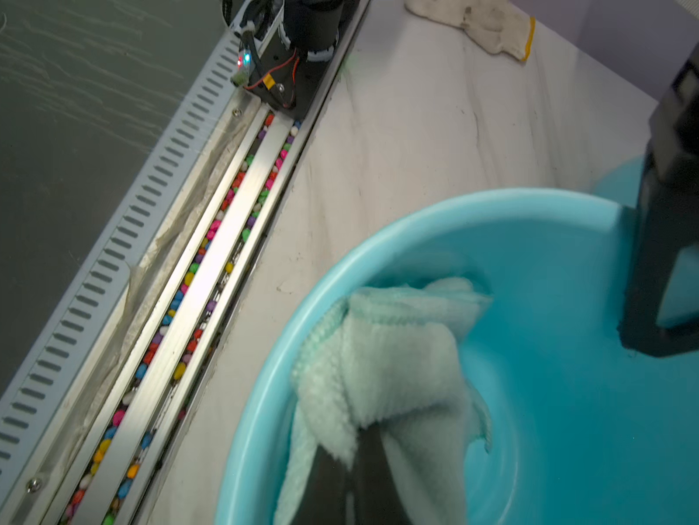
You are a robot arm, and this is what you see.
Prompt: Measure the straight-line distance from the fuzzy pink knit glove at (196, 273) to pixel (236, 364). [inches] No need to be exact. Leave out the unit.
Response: no fuzzy pink knit glove in view

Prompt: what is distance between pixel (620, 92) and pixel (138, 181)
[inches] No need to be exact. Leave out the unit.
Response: 30

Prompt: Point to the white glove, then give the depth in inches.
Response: (476, 22), 17 inches

